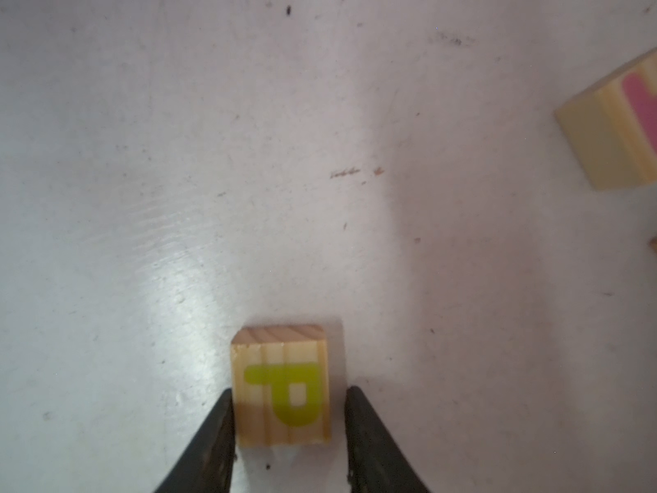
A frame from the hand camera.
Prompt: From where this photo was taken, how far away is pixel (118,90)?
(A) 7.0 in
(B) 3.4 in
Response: (B)

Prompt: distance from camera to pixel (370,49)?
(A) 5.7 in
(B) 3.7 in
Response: (B)

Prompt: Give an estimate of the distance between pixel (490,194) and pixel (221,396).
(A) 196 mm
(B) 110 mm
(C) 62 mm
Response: (B)

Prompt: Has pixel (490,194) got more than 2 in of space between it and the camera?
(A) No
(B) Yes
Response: (B)

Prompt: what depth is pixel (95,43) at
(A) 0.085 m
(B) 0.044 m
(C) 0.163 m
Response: (A)

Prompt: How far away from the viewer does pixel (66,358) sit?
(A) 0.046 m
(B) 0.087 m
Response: (B)

